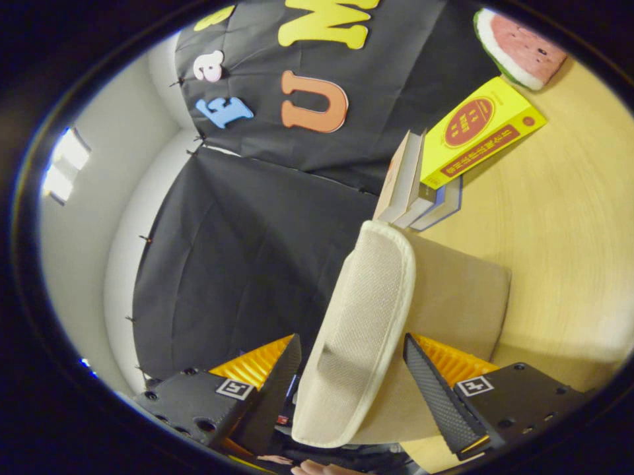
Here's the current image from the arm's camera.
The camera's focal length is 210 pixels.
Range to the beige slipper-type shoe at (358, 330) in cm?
11.8

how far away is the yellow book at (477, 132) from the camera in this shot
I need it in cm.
21.3

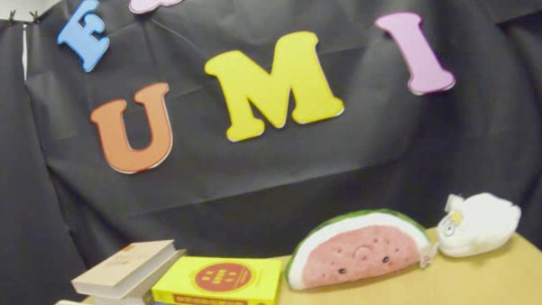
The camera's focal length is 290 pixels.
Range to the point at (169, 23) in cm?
91.6

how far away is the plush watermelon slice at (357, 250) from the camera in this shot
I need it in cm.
52.1

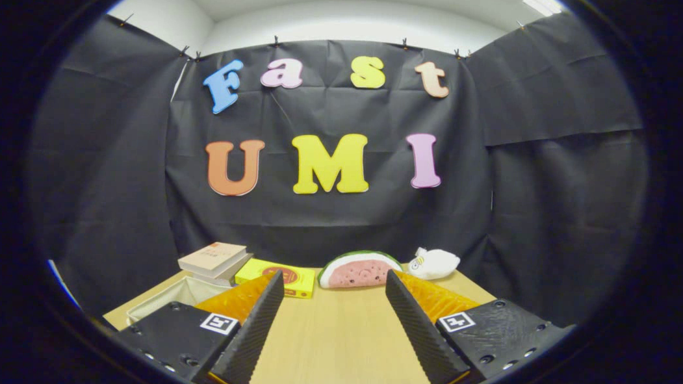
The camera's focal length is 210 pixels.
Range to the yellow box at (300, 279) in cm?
65.9

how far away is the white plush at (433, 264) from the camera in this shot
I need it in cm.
64.7

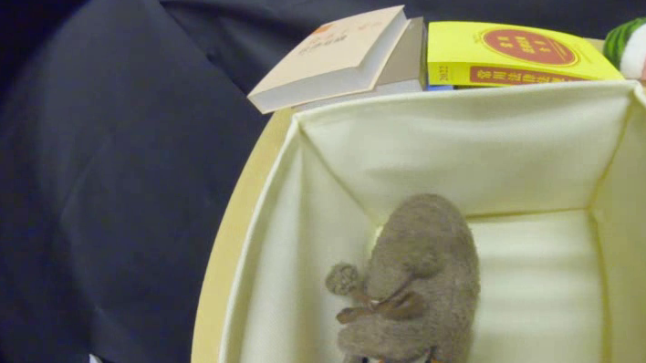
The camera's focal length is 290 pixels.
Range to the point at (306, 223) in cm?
15.4

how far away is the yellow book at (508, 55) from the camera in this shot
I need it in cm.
27.7

